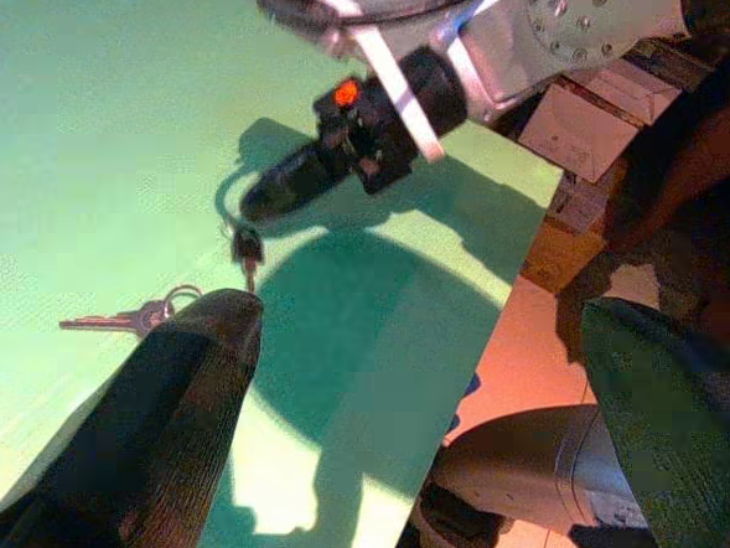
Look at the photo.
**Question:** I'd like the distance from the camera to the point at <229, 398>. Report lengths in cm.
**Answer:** roughly 8.3 cm

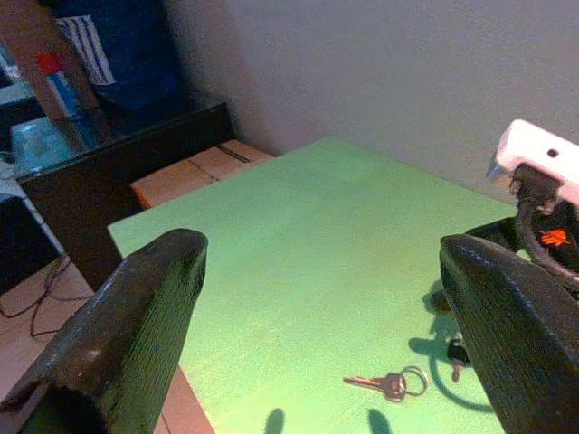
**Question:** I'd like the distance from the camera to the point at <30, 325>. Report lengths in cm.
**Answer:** roughly 113.8 cm

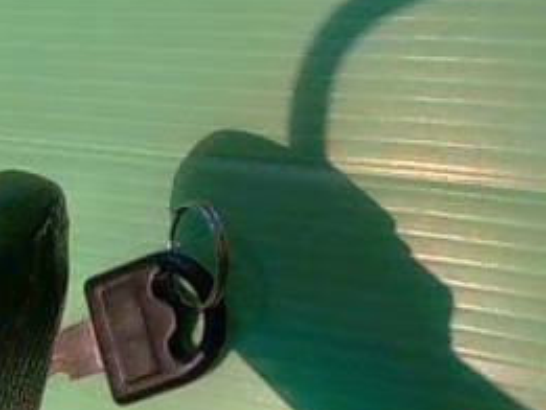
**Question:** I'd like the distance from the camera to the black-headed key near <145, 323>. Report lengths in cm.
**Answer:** roughly 12.0 cm

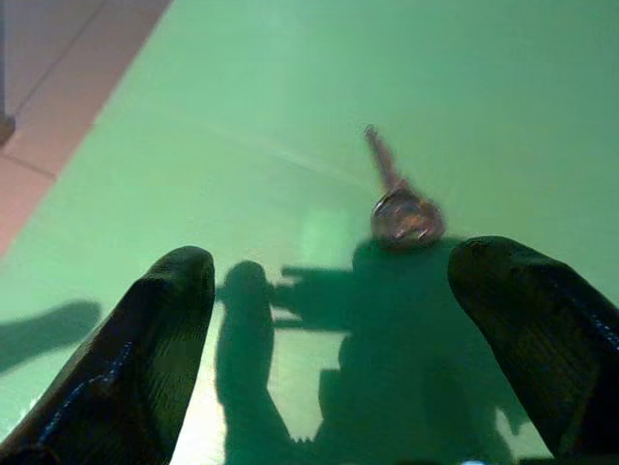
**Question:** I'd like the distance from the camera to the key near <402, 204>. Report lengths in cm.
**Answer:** roughly 14.4 cm

